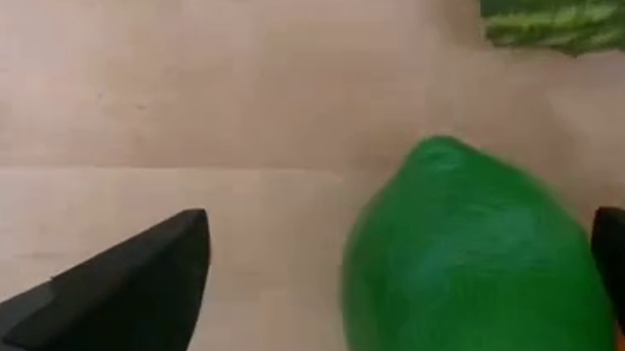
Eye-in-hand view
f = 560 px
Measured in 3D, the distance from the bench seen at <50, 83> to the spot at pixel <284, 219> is 2 inches.
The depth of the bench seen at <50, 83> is 5 inches.
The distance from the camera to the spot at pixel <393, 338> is 3 inches.
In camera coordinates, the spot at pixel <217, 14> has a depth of 5 inches.
